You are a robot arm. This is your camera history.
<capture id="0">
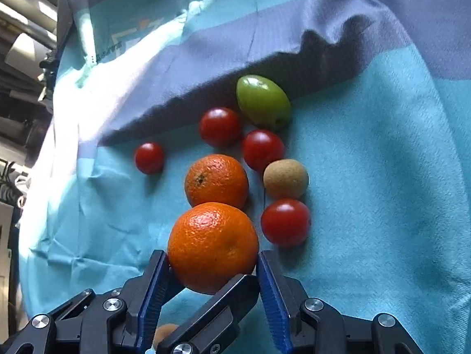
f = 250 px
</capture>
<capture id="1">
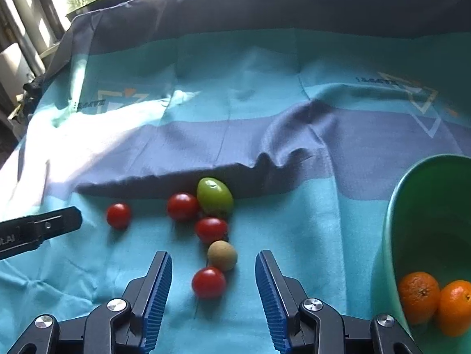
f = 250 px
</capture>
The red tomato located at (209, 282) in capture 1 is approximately 28 mm in width.
